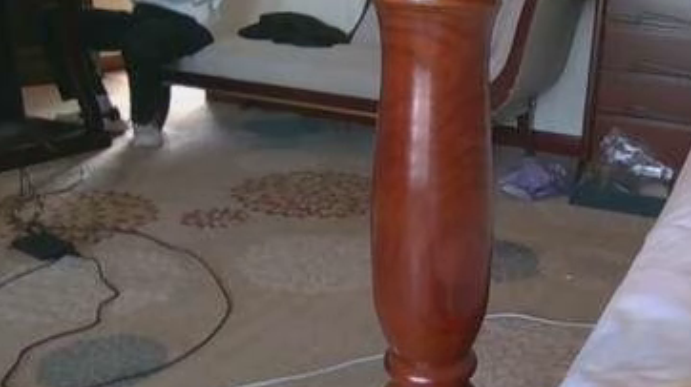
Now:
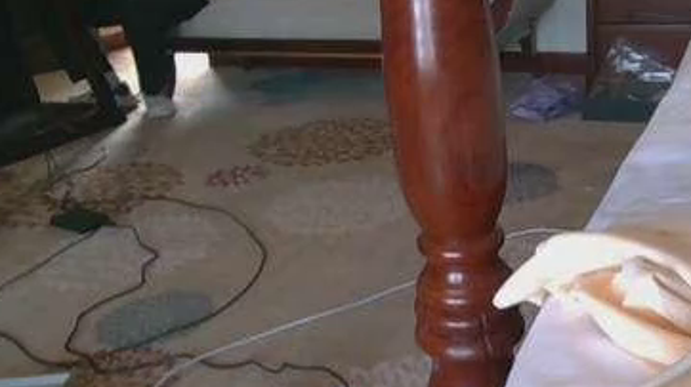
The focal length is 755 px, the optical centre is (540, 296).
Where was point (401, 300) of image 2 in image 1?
[365, 374]
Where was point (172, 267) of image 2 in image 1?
[131, 309]
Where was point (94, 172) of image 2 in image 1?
[68, 196]
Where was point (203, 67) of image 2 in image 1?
[198, 102]
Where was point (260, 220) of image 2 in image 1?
[231, 269]
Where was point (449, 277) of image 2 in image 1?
out of view
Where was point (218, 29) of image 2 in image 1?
[219, 68]
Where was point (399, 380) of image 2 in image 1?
out of view
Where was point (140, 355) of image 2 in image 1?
out of view
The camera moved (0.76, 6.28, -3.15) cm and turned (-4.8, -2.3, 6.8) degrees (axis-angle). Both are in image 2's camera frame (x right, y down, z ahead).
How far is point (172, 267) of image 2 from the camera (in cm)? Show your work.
Same point in image 1: (131, 309)
Lens distortion: small
With the camera's turn undone = (131, 309) rotated by (4.8, 2.3, -6.8) degrees = (170, 292)
Disparity in y = 292 - 267 = 25 px
Pixels from centre = 292 - 296 = -4 px
Depth = (focal length * move down - pixels from centre * move ahead) / disparity = (755 * 6.28 - (-4) * (-3.15)) / 25 = (4741.4 - 12.6) / 25 = 4728.8 / 25 = 189.2 cm
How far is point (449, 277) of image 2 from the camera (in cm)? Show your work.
Same point in image 1: out of view, so can't triangulate
Depth ≈ 67.3 cm
